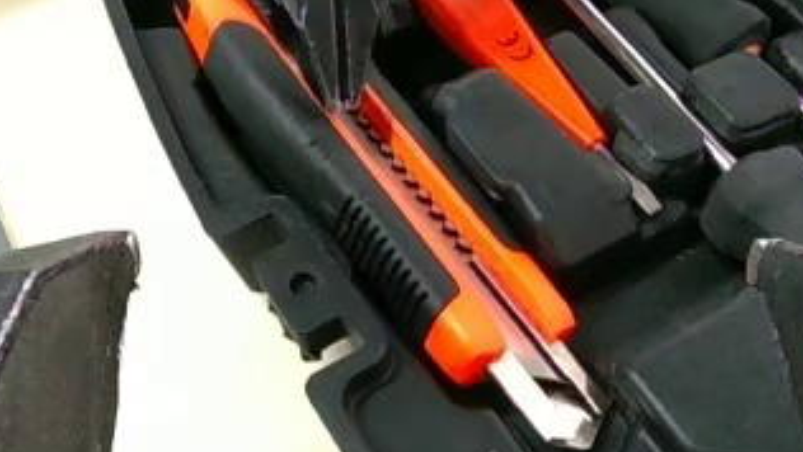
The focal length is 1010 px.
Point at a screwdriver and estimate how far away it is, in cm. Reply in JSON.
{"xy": [479, 305], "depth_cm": 18.0}
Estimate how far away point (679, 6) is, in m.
0.228
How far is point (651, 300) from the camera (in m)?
0.199
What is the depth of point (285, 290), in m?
0.188
